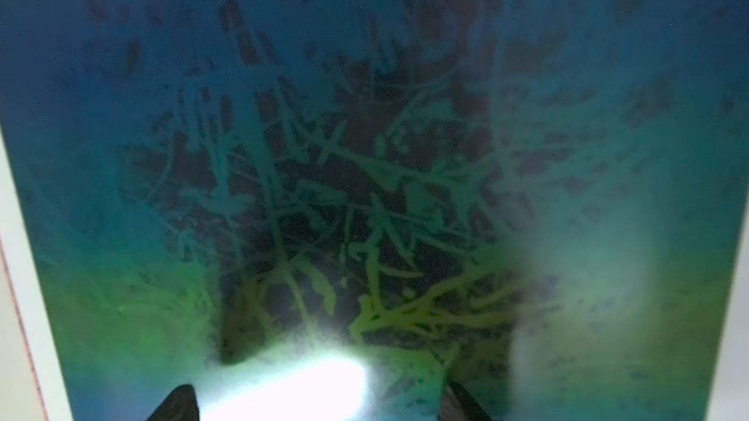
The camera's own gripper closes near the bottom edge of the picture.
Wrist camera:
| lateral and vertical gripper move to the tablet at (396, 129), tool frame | 1.6 cm to the right, 6.2 cm up |
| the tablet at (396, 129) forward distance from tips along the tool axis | 2.0 cm |
